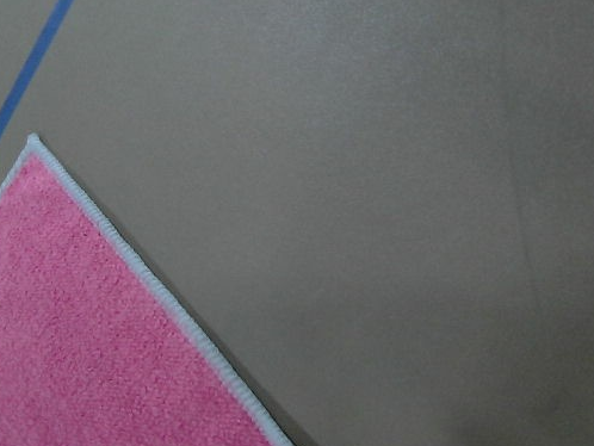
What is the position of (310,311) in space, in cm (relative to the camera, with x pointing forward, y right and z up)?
(19.0, 0.5, -3.1)

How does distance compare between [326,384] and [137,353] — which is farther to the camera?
[137,353]

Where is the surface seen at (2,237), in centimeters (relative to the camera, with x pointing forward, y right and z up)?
(26.2, -14.4, -0.7)

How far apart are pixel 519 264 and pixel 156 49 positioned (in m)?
0.169

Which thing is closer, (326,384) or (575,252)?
(575,252)

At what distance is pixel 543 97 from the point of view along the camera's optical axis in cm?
16.7

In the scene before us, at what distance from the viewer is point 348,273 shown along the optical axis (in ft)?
0.609

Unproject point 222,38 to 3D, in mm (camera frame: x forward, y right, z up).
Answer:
(222, -30, 74)

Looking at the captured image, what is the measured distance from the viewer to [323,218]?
0.192m

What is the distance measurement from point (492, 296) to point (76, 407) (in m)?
0.170

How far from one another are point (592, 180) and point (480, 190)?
30 millimetres

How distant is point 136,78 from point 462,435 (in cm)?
19.0

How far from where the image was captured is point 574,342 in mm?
155

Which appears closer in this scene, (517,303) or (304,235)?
(517,303)

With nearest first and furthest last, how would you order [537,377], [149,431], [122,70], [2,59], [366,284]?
1. [537,377]
2. [366,284]
3. [149,431]
4. [122,70]
5. [2,59]

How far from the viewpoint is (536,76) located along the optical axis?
16.9 cm

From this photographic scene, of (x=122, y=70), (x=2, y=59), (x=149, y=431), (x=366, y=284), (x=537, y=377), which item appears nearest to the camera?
(x=537, y=377)

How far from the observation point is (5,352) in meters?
0.249

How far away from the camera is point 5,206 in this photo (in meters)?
0.264

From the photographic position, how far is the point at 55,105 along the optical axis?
0.857ft

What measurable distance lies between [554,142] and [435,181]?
35 millimetres

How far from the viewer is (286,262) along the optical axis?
196 millimetres

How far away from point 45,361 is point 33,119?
118 mm
